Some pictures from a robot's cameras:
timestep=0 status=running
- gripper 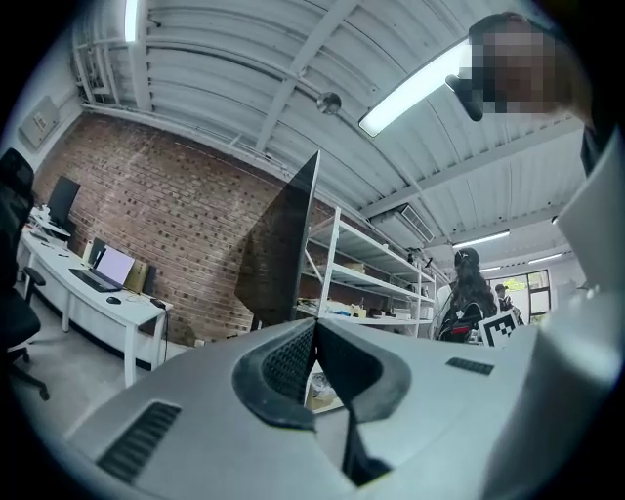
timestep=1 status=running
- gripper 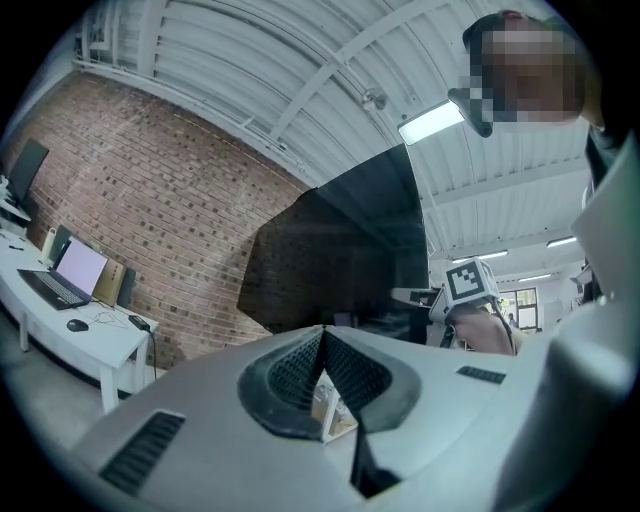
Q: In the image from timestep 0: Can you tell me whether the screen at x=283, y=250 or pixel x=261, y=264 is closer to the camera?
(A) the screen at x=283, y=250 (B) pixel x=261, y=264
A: (A) the screen at x=283, y=250
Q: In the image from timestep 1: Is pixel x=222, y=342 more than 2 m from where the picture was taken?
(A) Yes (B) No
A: (B) No
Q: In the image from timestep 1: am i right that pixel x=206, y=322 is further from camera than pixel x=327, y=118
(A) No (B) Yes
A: (A) No
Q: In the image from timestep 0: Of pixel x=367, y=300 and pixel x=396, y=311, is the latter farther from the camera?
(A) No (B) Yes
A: (A) No
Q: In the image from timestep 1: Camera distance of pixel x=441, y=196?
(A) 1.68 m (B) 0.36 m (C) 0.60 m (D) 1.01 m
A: (A) 1.68 m
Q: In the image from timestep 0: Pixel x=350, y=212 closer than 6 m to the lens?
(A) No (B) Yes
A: (B) Yes
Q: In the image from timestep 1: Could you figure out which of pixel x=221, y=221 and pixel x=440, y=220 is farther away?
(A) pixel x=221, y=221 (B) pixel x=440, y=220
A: (B) pixel x=440, y=220
